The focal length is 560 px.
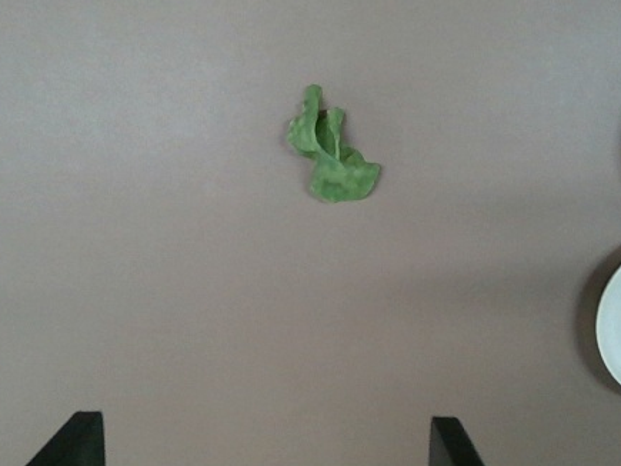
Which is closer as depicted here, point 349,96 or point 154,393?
point 349,96

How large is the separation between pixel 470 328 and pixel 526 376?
0.087 metres

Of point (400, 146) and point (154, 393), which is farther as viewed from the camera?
point (154, 393)

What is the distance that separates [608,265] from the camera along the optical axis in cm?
60.9

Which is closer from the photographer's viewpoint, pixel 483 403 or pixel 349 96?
pixel 349 96

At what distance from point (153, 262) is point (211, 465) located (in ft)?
0.843

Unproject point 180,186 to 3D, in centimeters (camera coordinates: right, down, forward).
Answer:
(-14.4, -5.1, 60.9)

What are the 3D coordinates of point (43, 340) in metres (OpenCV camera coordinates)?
(-0.315, 0.127, 0.644)

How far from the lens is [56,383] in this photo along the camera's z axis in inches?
25.67

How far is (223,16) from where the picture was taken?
0.578 meters

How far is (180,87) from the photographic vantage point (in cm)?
59.2

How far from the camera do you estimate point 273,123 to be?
596 millimetres

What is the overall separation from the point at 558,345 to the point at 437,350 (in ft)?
0.447

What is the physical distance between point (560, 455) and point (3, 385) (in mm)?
666

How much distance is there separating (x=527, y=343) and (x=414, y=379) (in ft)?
0.437

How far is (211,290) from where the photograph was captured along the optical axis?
0.628 m

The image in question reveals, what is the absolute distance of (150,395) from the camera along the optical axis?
0.651m

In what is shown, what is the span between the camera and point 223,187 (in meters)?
0.609

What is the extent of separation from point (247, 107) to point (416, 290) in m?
0.273

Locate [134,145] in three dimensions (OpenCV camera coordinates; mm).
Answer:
(-193, -96, 603)

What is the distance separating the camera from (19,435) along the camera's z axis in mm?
664
